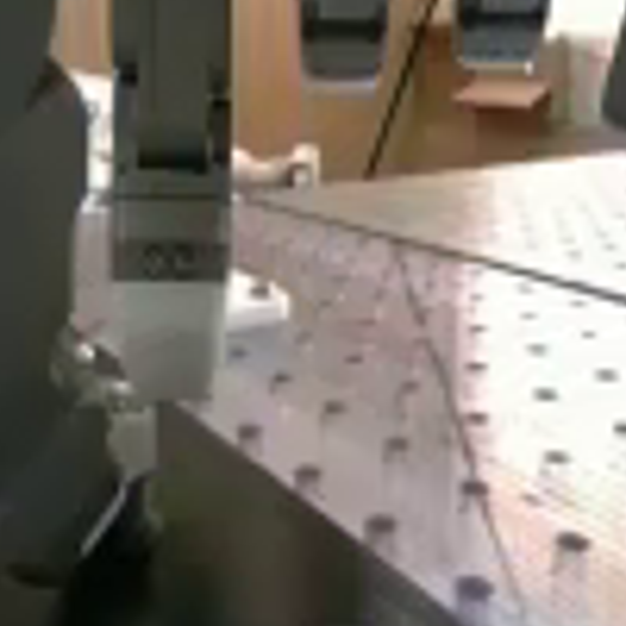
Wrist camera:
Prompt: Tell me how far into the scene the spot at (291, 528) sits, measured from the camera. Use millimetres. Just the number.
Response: 147

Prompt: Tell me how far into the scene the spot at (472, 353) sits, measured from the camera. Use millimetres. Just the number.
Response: 256

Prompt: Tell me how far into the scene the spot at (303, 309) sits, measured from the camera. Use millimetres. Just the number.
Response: 300

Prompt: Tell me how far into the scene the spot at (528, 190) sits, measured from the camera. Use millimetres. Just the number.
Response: 566

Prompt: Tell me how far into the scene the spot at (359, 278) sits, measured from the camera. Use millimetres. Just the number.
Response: 344

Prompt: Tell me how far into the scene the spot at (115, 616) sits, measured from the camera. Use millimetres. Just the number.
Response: 124

